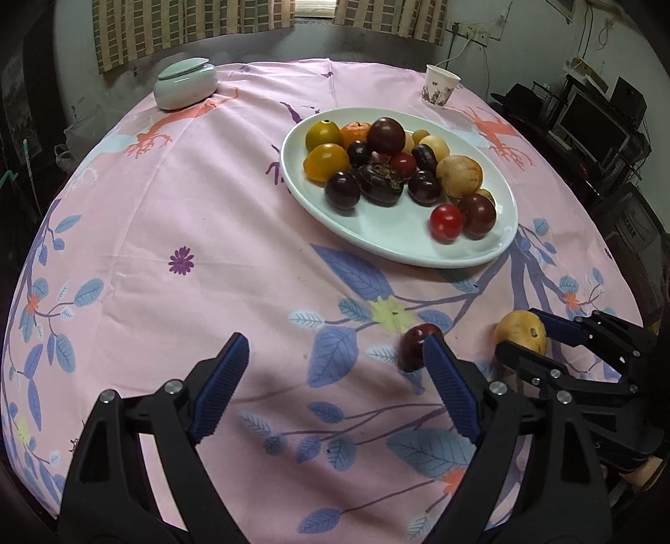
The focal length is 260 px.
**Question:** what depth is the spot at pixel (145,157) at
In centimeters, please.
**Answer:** Its depth is about 26.7 cm.

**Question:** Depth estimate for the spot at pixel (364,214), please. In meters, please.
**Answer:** Maybe 0.225 m.

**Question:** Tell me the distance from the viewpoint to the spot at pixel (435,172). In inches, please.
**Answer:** The depth is 9.3 in.

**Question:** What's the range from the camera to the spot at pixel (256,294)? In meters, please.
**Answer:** I'd say 0.180 m.

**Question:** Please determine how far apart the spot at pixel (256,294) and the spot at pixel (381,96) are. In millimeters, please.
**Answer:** Around 446 mm.

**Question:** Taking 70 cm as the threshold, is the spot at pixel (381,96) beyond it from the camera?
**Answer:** no

